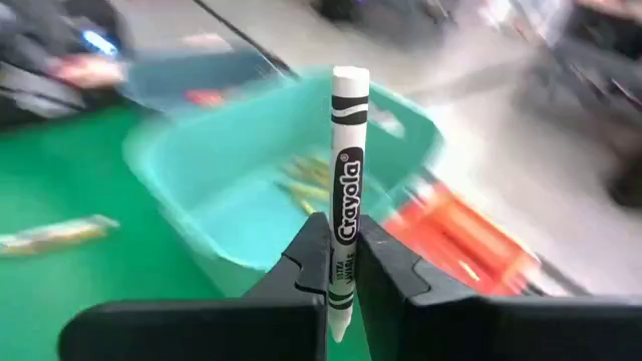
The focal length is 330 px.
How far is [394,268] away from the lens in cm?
7.0

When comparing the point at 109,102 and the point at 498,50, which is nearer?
the point at 109,102

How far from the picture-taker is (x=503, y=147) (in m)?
2.12

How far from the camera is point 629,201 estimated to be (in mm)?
1763

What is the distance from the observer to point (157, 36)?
8.362 feet

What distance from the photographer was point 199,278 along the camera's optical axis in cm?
31.6

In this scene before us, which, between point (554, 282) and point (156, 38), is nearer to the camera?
point (554, 282)

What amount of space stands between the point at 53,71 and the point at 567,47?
293.9 centimetres

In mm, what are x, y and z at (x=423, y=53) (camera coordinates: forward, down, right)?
(3106, -1186, 996)

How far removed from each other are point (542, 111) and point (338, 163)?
3.10m

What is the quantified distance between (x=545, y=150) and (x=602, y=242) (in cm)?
75.6

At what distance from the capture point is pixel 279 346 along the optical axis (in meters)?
0.04

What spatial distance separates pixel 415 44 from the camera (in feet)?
10.62

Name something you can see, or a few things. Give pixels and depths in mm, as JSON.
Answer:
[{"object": "white crayon", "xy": [344, 191], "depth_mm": 85}]

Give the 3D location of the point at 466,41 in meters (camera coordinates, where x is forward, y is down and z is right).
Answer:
(3.529, -1.483, 1.605)

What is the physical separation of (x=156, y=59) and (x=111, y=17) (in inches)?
57.46

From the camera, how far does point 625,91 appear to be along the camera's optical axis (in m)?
2.24
